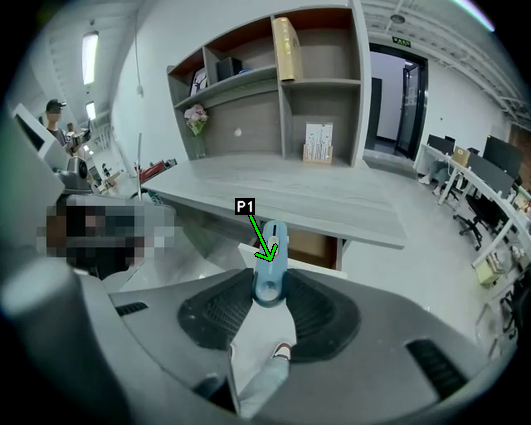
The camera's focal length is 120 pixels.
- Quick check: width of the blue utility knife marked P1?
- Somewhere near 1.3 inches.
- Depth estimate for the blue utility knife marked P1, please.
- About 4.9 inches from the camera.
